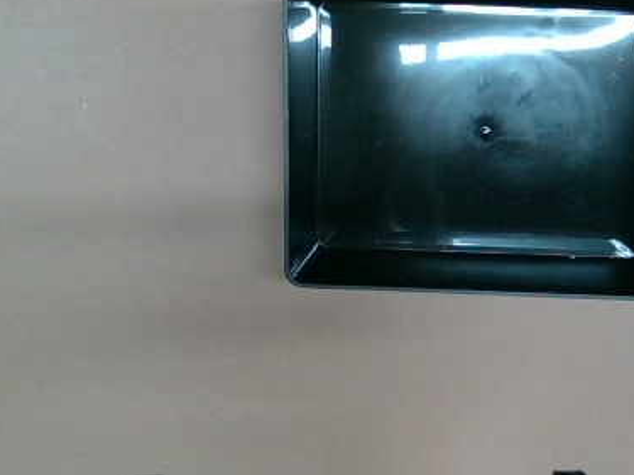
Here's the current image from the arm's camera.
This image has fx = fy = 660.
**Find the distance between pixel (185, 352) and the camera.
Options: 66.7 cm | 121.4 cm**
66.7 cm

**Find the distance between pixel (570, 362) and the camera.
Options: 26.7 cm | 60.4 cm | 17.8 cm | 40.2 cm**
60.4 cm

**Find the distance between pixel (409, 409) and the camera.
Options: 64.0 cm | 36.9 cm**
64.0 cm

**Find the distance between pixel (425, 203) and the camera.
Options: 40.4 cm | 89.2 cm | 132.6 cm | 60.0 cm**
60.0 cm

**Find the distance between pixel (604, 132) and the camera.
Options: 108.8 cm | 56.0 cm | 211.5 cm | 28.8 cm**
56.0 cm

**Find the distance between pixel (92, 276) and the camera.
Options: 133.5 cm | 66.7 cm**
66.7 cm

